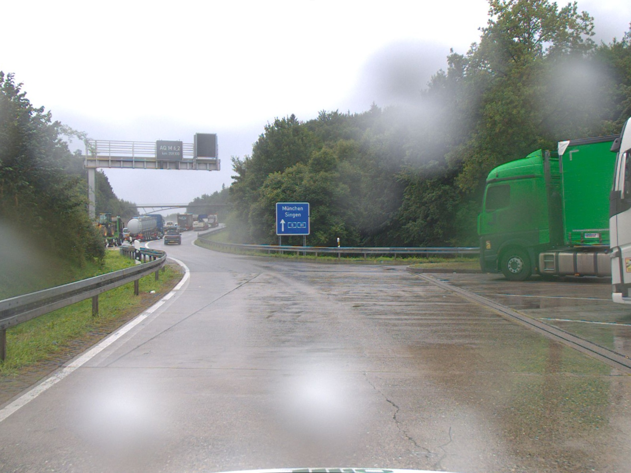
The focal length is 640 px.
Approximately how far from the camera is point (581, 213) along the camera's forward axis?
732 inches

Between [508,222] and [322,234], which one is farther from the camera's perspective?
[322,234]

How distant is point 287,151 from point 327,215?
1001cm

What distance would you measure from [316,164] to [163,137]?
1455cm

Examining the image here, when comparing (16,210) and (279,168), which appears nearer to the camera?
(16,210)

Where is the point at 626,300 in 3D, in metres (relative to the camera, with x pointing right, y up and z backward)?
(5.52, -1.09, -11.35)

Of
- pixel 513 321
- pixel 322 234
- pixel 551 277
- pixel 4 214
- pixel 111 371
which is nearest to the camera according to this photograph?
pixel 111 371

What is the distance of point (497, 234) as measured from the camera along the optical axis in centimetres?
2066

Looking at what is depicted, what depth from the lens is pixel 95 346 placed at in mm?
8361

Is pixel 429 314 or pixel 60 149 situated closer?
pixel 429 314

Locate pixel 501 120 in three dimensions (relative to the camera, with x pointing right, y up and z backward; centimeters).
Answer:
(657, 392, -2261)

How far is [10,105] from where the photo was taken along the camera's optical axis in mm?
16343

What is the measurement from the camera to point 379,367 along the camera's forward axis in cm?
719

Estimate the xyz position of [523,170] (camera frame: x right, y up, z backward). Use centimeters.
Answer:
(648, 196, -1990)

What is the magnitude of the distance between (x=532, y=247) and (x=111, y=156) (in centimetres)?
3036

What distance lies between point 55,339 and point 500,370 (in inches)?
219

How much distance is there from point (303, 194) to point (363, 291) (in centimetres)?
3481

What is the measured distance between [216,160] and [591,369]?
38.5 meters

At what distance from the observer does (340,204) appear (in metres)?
52.0

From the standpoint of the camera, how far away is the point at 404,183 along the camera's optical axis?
195 ft

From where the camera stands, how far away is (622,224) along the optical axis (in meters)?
11.3

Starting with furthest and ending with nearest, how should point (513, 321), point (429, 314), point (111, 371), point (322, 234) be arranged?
point (322, 234) → point (429, 314) → point (513, 321) → point (111, 371)

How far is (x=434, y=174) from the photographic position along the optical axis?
172 ft
